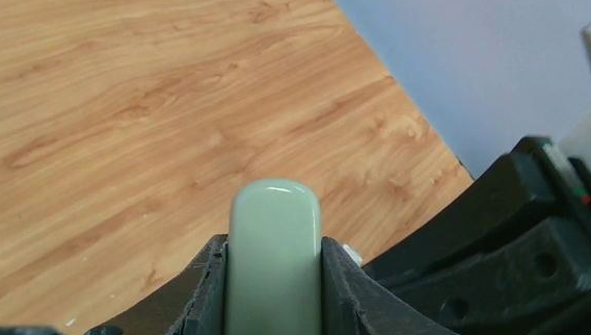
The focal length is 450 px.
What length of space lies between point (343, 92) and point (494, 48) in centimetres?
23.8

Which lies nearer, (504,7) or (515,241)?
(515,241)

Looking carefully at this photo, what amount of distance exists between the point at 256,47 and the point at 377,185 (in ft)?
0.81

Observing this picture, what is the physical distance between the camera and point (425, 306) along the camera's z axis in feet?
0.52

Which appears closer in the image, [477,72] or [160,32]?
[160,32]

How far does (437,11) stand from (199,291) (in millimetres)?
717

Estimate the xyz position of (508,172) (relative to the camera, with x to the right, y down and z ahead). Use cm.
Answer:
(7.0, 0.2, 15.1)

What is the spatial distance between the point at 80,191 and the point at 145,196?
2.37 inches

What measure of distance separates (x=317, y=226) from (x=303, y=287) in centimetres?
1.9

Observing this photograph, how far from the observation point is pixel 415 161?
2.207 ft

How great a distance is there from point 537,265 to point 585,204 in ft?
0.09

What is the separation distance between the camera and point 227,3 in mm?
624

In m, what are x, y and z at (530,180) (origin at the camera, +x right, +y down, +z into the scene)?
(0.075, 0.004, 0.146)

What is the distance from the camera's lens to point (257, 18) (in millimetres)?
640

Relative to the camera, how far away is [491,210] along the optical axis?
0.15 metres

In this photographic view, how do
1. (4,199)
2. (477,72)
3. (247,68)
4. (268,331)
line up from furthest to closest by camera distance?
(477,72), (247,68), (4,199), (268,331)

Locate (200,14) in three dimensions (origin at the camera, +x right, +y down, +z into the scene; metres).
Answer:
(-0.123, -0.198, 0.588)

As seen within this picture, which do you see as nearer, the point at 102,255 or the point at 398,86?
the point at 102,255

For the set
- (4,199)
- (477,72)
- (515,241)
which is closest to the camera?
(515,241)

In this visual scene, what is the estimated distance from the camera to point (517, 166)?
0.15 metres

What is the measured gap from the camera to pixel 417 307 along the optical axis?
16.1cm

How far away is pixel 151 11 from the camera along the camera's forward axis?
548mm

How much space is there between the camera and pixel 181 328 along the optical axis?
7.4 cm
